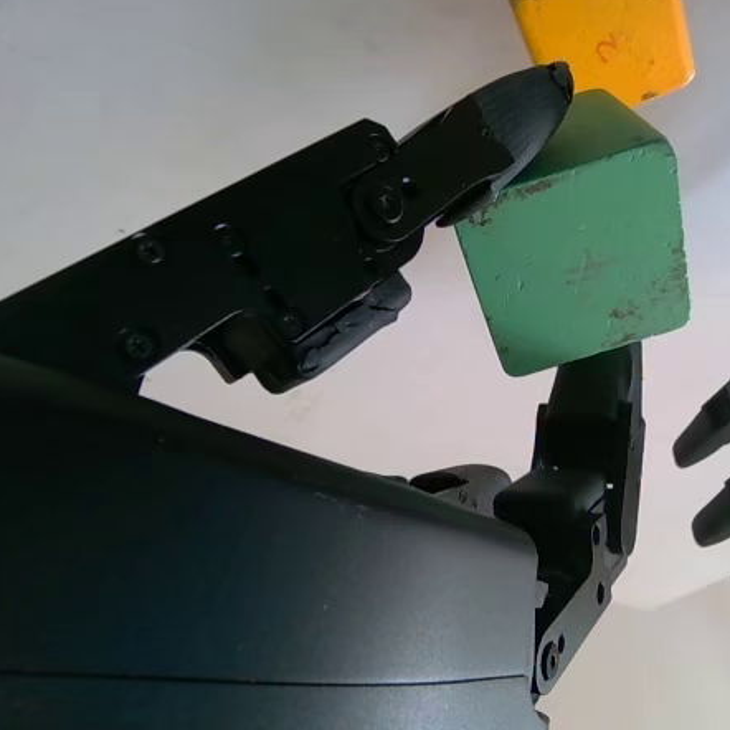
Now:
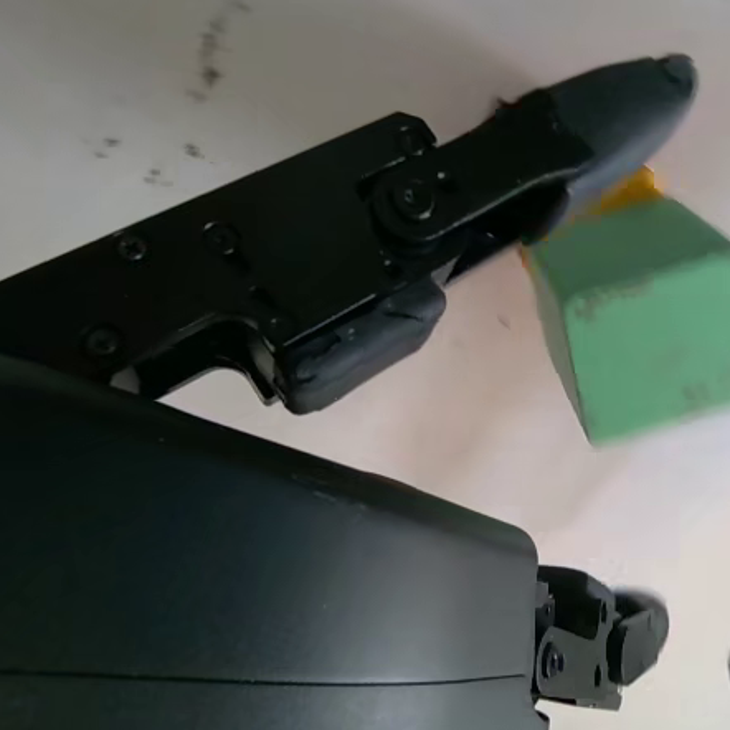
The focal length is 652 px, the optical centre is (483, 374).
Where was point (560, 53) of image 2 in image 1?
out of view
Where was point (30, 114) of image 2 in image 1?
out of view
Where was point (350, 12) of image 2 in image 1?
out of view
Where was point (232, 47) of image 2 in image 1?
out of view
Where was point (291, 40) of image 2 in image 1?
out of view
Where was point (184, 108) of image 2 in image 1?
out of view
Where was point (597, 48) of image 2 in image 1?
out of view
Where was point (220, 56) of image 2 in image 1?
out of view
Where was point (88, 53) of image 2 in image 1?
out of view
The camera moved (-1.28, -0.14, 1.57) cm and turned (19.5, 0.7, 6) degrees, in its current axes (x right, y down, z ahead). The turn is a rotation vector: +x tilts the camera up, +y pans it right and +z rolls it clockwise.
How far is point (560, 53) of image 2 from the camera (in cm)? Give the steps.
Same point in image 1: out of view, so can't triangulate
Depth ~ 26.1 cm
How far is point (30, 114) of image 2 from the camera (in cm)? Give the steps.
Same point in image 1: out of view, so can't triangulate
Depth ~ 24.9 cm
